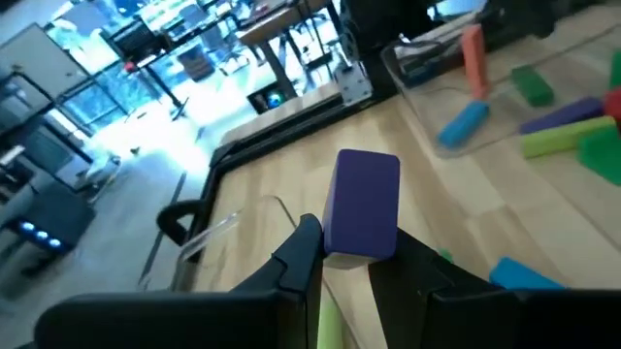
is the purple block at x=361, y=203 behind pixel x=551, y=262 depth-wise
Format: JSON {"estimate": false}
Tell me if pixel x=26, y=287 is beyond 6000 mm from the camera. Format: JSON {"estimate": false}
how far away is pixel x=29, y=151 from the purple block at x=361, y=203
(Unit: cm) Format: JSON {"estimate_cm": 446.4}
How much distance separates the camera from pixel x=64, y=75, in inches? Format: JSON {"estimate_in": 143.4}
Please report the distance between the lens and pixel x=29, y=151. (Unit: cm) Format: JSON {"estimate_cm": 332.3}
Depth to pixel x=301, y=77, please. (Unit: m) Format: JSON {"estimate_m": 2.963}
